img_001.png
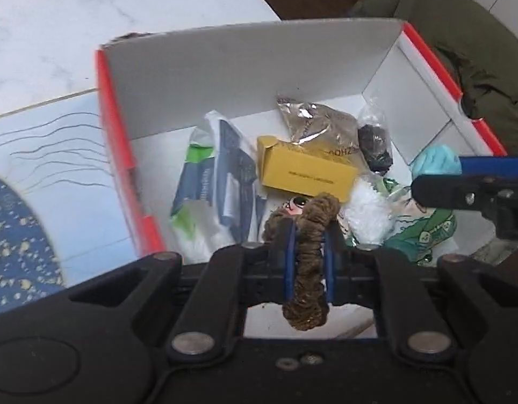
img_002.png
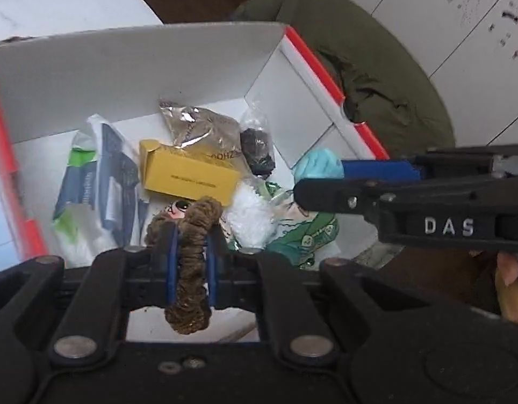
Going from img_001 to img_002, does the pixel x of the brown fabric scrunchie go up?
no
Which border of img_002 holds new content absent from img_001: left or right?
right
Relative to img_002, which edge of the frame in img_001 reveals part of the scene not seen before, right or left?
left
